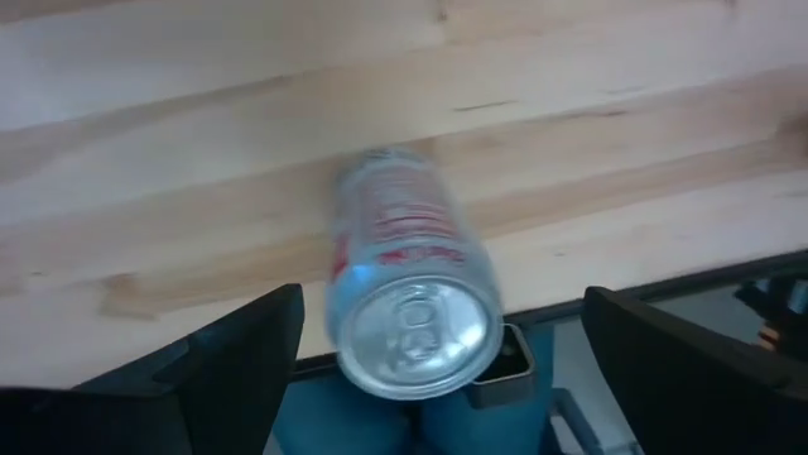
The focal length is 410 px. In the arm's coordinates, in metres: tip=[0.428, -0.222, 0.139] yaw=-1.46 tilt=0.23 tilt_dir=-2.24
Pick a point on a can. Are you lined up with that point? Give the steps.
Can: pixel (413, 310)
Where the gripper would land: (414, 221)
Gap right in the picture ≈ -0.004 m
Gap up in the picture ≈ -0.022 m
Picture right, in the arm's axes = (cos(yaw), sin(yaw)) = (cos(-1.46), sin(-1.46)) = (0.111, -0.994)
Picture up, in the arm's axes = (-sin(yaw), cos(yaw)) = (0.994, 0.111)
Move = gap right · picture right + gap up · picture up = -0.004 · (0.111, -0.994) + (-0.022) · (0.994, 0.111) = (-0.022, 0.002) m
Goal = tip + move = (0.428, -0.222) + (-0.022, 0.002) = (0.406, -0.220) m
Length of the move = √((-0.022)² + 0.002²) = 0.022 m
Lined up (within 0.02 m)? 0.022 ≥ 0.02, so no
